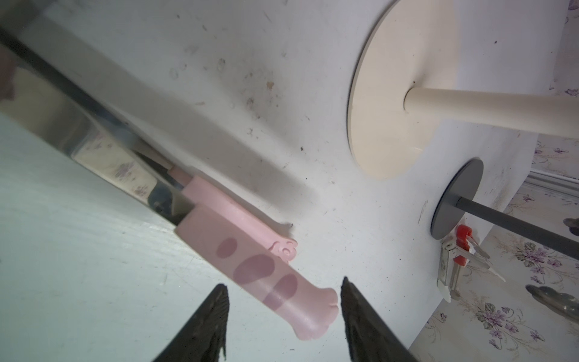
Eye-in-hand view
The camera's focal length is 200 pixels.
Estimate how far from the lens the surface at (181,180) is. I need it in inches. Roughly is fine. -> Approx. 4 inches
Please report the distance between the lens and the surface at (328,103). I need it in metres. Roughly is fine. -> Approx. 0.14 metres
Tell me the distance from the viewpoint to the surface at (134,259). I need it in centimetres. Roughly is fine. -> Approx. 11 centimetres
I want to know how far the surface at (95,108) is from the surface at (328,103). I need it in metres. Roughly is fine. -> Approx. 0.12 metres
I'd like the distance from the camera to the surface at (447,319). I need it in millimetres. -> Approx. 667 millimetres
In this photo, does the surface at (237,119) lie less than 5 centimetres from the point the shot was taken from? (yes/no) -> No
